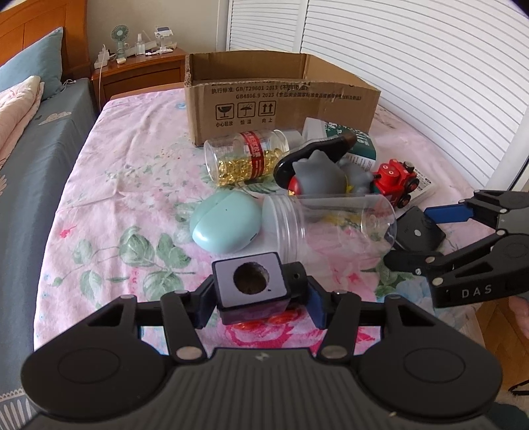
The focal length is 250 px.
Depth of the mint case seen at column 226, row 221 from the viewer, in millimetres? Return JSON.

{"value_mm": 174}

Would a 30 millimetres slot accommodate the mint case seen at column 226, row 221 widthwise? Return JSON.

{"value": false}

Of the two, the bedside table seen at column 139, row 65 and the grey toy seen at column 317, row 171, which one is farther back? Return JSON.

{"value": "bedside table"}

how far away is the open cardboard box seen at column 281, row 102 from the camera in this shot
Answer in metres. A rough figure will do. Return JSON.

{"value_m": 0.25}

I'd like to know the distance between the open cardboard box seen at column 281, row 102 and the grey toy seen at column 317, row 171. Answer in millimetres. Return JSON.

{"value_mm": 122}

